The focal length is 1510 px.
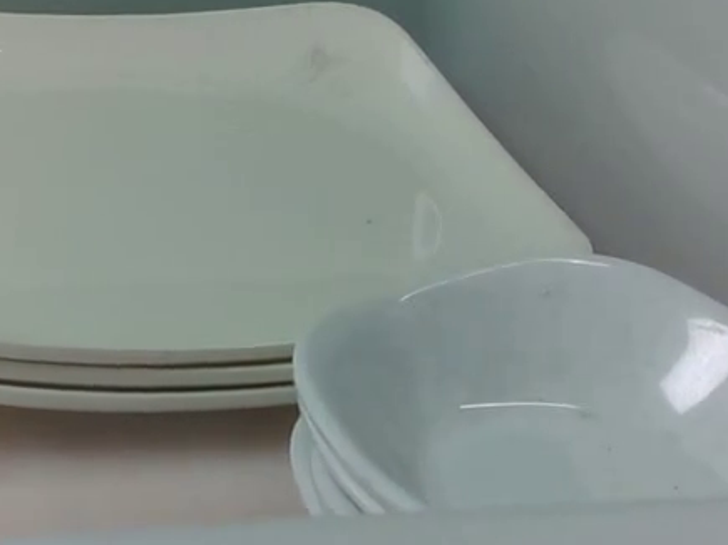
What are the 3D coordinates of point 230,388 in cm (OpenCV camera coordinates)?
(-3.5, 3.0, 39.4)

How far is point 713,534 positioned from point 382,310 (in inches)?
8.61

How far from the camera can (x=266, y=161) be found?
0.526 meters

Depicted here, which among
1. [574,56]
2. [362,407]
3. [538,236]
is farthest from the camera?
[574,56]

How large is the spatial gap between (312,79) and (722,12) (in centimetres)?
17.8

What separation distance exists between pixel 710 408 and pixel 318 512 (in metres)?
0.112

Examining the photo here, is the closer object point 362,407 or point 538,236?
point 362,407

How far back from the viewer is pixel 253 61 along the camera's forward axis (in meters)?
0.579

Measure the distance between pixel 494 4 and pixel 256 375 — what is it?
0.245 meters

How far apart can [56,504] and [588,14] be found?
252mm

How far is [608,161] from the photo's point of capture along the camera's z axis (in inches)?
19.93

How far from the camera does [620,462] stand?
1.217ft

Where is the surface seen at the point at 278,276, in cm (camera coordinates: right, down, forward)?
(-2.6, 0.1, 46.0)

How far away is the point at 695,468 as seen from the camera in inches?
14.49

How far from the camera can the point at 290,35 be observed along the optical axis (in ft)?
1.923

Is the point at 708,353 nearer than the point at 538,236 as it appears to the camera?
Yes

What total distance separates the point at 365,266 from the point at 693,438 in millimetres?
132

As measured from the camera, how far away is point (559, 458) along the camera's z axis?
1.216 feet

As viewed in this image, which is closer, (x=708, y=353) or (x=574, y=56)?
(x=708, y=353)

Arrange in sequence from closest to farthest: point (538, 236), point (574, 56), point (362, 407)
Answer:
point (362, 407), point (538, 236), point (574, 56)

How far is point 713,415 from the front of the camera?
375 millimetres

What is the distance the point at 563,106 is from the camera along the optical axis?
0.536m

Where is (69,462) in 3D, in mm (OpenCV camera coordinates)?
(-77, 49, 388)
